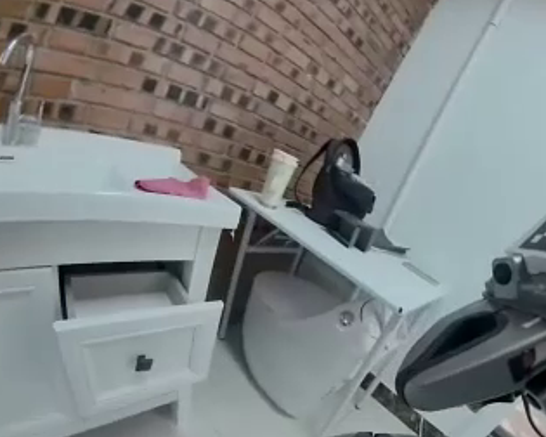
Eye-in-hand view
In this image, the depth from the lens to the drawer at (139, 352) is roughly 66.8 cm.
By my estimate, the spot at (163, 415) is 81.3 cm from the camera.
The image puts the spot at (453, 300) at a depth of 107.2 cm.
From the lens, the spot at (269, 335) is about 101.1 cm away.
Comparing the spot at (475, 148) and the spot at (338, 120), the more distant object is the spot at (338, 120).
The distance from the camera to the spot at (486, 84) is 120.7 cm.
